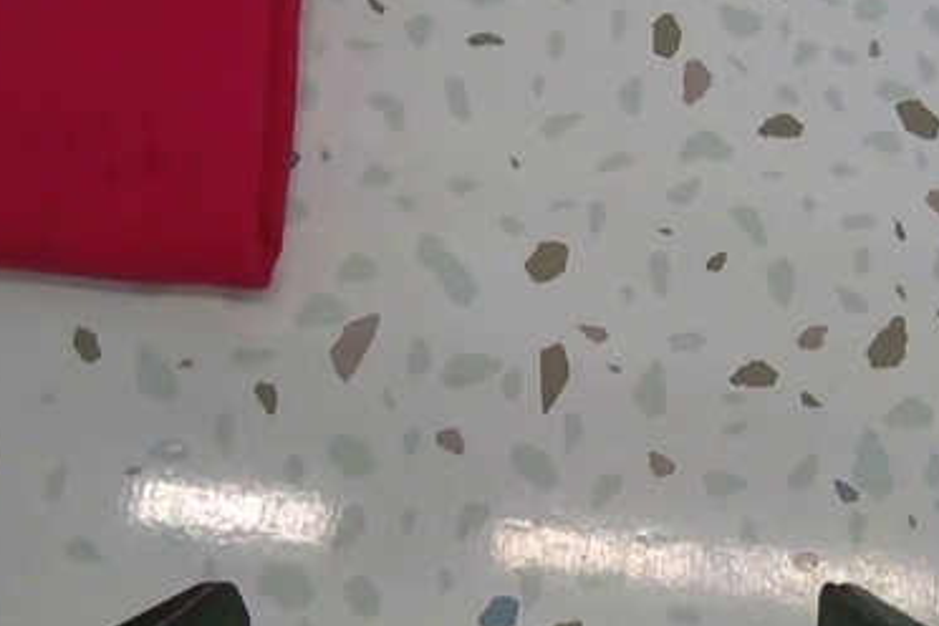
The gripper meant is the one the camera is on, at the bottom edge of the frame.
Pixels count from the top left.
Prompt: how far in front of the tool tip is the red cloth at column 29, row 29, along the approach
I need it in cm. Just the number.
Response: 25.5

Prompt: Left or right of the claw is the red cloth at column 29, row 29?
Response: left

